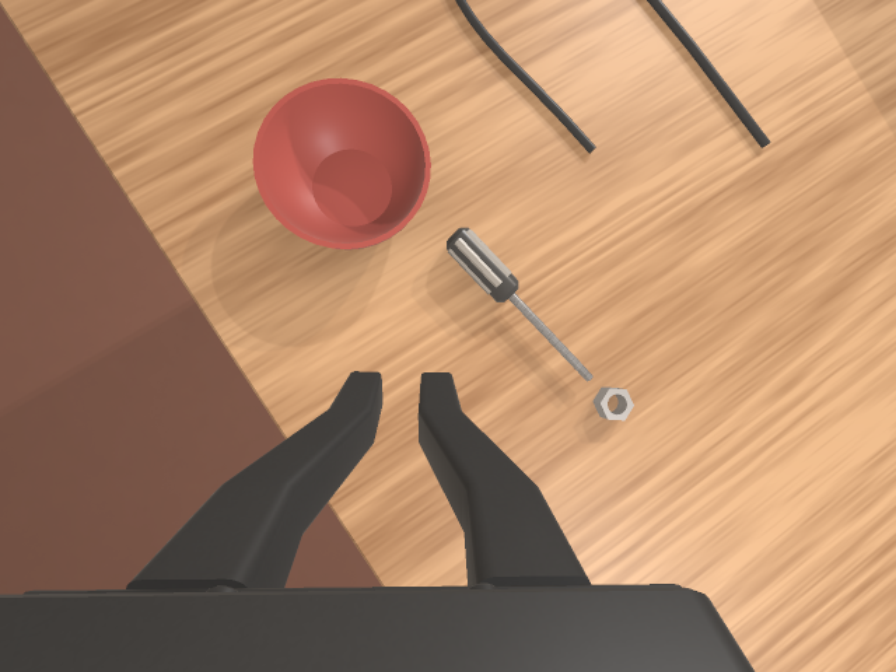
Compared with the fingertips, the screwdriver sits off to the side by 49 mm to the right.
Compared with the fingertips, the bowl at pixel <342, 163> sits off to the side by 45 mm to the left.
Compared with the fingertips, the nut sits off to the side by 127 mm to the right.
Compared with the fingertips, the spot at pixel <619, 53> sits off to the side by 136 mm to the right.
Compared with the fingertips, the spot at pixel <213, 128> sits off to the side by 121 mm to the left.
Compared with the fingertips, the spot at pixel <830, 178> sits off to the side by 291 mm to the right.
